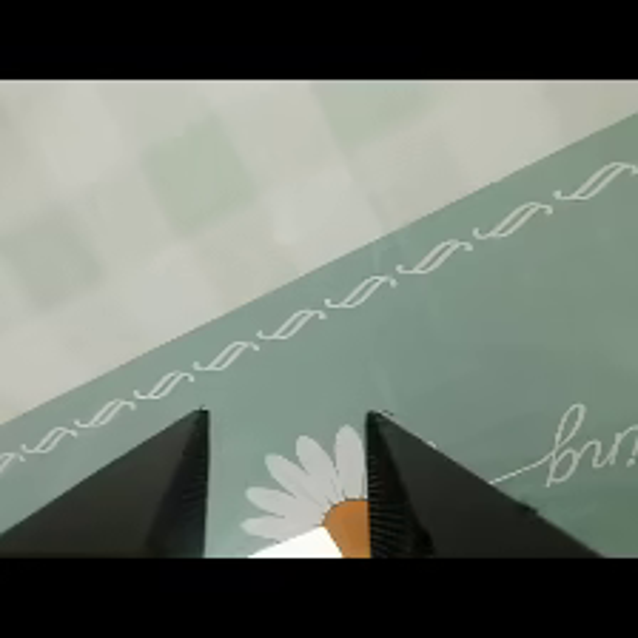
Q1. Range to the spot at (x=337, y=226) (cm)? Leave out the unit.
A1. 29.5

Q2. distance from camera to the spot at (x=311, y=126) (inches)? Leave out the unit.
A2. 11.0

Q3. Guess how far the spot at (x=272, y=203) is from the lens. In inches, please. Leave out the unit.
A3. 11.5

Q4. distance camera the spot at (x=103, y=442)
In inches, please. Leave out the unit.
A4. 13.6

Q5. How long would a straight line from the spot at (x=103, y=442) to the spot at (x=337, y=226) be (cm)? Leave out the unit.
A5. 16.1

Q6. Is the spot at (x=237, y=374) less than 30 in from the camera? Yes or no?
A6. yes

